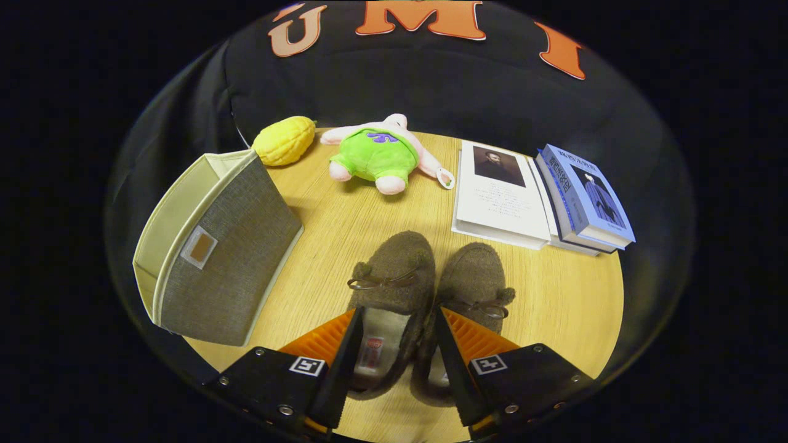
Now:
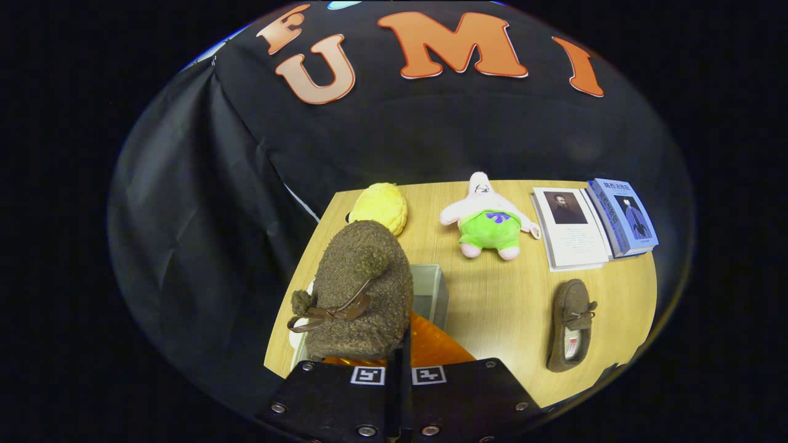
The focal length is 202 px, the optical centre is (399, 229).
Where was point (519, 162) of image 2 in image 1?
[460, 121]
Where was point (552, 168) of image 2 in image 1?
[503, 136]
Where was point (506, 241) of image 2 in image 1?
[385, 167]
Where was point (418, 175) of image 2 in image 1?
[350, 123]
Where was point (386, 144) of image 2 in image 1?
[327, 90]
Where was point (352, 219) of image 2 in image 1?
[255, 144]
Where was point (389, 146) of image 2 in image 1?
[329, 91]
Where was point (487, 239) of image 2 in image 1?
[359, 160]
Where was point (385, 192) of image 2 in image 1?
[293, 122]
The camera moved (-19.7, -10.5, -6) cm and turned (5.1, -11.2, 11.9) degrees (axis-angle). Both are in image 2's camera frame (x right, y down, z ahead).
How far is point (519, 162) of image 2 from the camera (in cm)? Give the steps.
Same point in image 1: (460, 121)
Lens distortion: too large to triangulate
Estimated depth ~ 54.8 cm
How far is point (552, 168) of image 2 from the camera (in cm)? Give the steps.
Same point in image 1: (503, 136)
Lens distortion: too large to triangulate
Estimated depth ~ 51.1 cm
